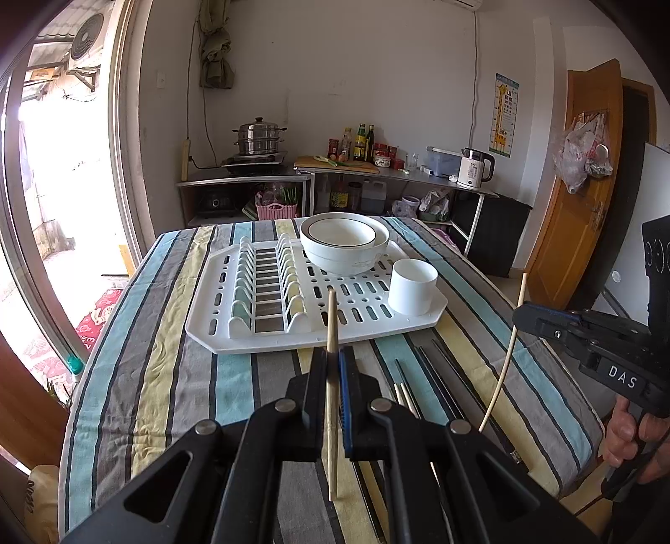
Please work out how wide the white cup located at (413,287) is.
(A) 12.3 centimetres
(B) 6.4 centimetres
B
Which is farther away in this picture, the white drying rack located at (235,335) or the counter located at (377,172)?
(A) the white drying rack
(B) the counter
B
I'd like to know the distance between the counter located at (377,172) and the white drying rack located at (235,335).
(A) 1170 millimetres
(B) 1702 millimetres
A
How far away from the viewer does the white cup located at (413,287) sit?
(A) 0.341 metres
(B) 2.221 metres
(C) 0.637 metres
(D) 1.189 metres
A
